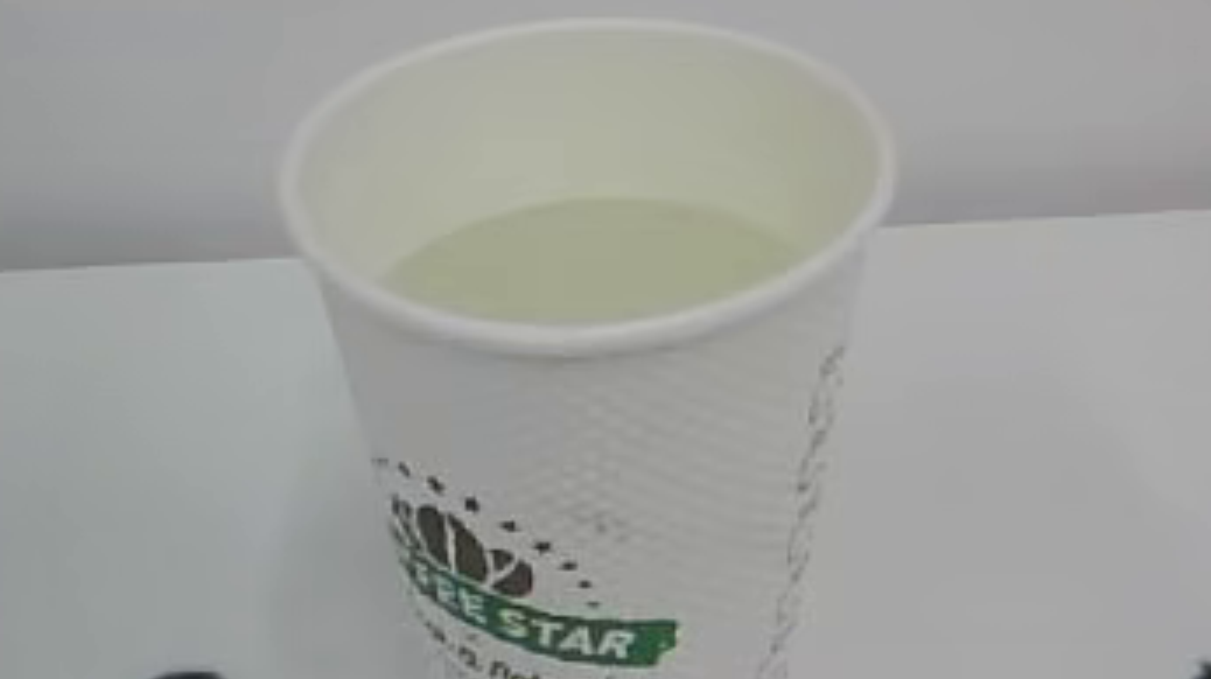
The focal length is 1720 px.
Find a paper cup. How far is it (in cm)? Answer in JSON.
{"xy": [600, 488], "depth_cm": 21.8}
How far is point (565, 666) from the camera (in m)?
0.246
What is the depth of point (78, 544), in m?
0.344
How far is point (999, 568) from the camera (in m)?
0.335
